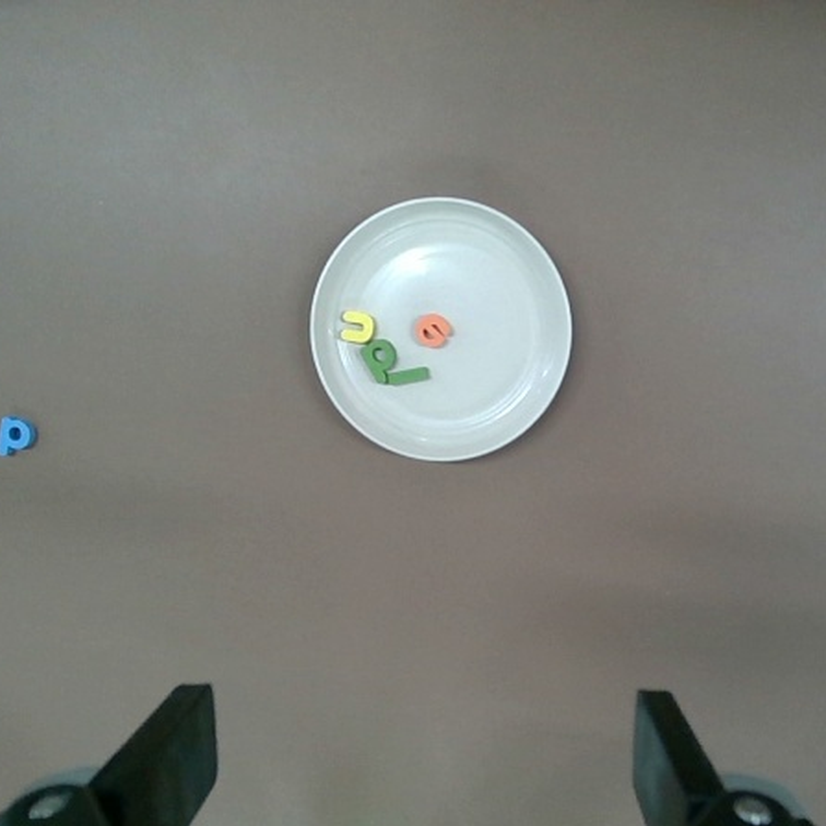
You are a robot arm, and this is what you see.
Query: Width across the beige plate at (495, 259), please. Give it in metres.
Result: Somewhere near 0.200 meters.
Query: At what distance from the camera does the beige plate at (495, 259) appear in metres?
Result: Roughly 0.547 meters.
